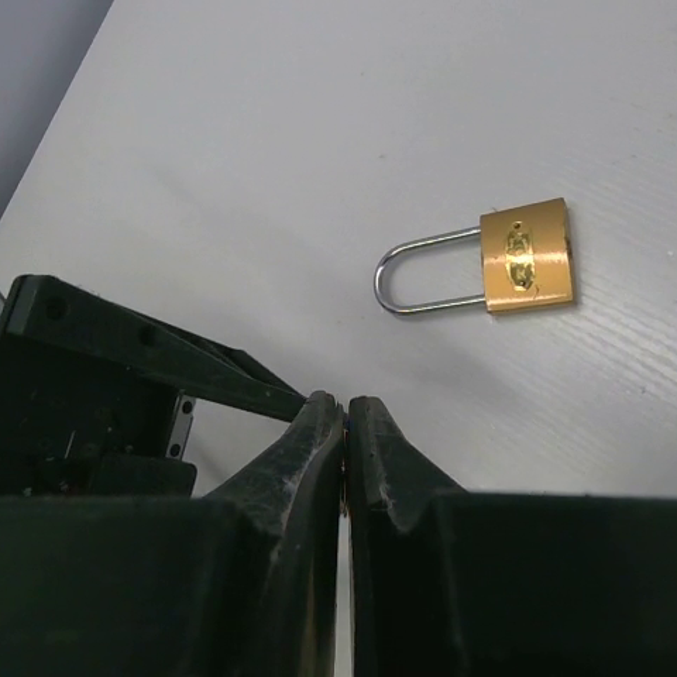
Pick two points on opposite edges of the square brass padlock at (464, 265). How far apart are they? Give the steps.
Real size ~ 11.5 cm
Edges: (375, 279), (569, 249)
Size in pixels = sqrt((569 - 375)**2 + (279 - 249)**2) = 196 px
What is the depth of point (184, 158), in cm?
46.6
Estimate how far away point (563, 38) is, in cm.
31.5
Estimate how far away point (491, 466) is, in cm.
29.2
